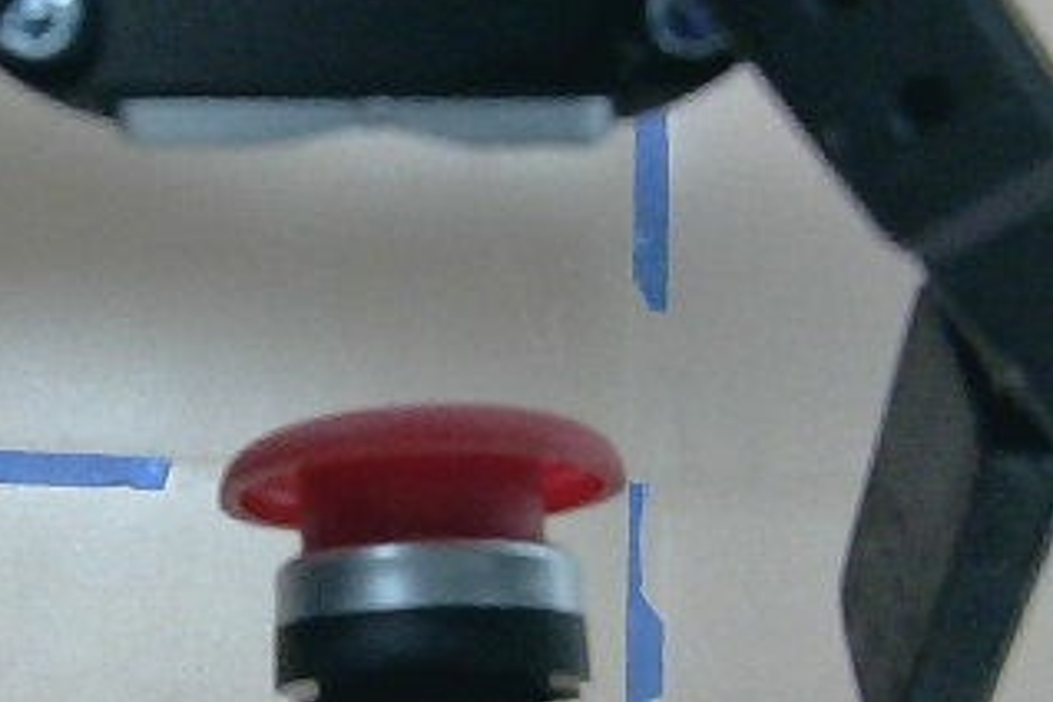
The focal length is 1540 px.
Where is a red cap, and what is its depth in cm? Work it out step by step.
Position in the image: (405, 475)
Endpoints: (222, 484), (619, 465)
Span in pixels = sqrt((619 - 222)^2 + (484 - 465)^2) = 397 px
True span ≈ 3.8 cm
Distance = focal length * true span / span in pixels = 1540 * 3.8 / 397 = 14.7 cm
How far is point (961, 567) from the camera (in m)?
0.12
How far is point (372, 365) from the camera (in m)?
0.45
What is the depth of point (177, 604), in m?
0.44
